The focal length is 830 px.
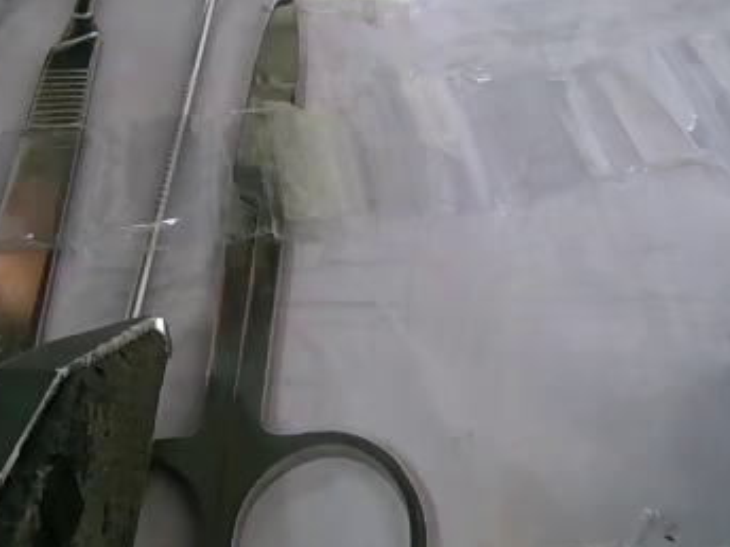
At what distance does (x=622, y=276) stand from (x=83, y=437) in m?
0.072

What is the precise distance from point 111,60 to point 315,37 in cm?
3.7

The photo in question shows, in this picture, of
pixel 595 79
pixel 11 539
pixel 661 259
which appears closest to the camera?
pixel 11 539

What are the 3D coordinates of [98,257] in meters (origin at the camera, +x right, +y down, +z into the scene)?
(-0.038, -0.002, 0.120)

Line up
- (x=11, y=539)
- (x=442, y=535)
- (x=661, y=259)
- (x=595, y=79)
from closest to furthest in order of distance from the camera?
(x=11, y=539), (x=442, y=535), (x=661, y=259), (x=595, y=79)

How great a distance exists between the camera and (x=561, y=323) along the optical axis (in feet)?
0.354

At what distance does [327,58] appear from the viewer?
0.148m

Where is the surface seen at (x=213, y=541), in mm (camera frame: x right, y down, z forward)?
(-17, 30, 92)

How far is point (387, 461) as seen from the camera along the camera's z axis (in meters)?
0.098

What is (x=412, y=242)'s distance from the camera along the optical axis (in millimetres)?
119

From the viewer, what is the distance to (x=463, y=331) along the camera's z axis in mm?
109

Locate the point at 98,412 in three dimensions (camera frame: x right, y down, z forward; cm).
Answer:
(-2.4, 1.3, 7.5)

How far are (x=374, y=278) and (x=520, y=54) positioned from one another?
57mm

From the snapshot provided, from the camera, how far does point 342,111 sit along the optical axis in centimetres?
13.8

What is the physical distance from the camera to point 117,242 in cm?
12.2

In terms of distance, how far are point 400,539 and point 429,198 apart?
52 mm

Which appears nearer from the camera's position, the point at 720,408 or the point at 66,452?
the point at 66,452

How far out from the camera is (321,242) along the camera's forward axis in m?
0.120

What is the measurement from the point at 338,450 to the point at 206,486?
0.016 metres

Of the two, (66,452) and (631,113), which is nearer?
(66,452)

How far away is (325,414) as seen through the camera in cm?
10.3

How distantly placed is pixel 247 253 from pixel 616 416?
0.055 metres

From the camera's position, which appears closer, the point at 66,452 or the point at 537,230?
the point at 66,452
